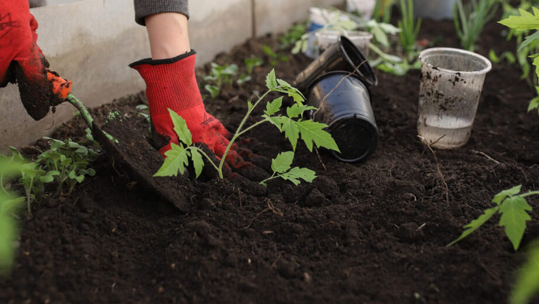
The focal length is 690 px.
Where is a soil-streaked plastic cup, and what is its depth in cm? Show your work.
Location: (450, 95)
Edge pixels: (440, 147), (457, 48)
Apparent size = √((457 − 440)² + (147 − 48)²) = 100 px
Real size ≈ 13.2 cm
Distance from the camera = focal length × real size ÷ apparent size = 690 × 13.2 ÷ 100 = 91.1 cm
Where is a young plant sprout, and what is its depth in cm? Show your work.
Location: (269, 116)
Edge pixels: (166, 156), (325, 125)
Apparent size = √((325 − 166)² + (156 − 125)²) = 162 px
Real size ≈ 17.2 cm
Distance from the camera = focal length × real size ÷ apparent size = 690 × 17.2 ÷ 162 = 73.3 cm
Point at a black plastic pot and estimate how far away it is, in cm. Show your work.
Location: (345, 114)
Edge pixels: (327, 73), (364, 158)
Apparent size = √((364 − 327)² + (158 − 73)²) = 93 px
Real size ≈ 11.7 cm
Distance from the camera = focal length × real size ÷ apparent size = 690 × 11.7 ÷ 93 = 86.8 cm
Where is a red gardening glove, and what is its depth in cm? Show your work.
Location: (185, 104)
Edge pixels: (145, 59), (254, 179)
Apparent size = √((254 − 145)² + (179 − 59)²) = 162 px
Real size ≈ 19.6 cm
Distance from the camera = focal length × real size ÷ apparent size = 690 × 19.6 ÷ 162 = 83.5 cm
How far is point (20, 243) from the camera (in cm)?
67.0
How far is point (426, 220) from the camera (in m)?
0.74
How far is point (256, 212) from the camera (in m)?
0.75
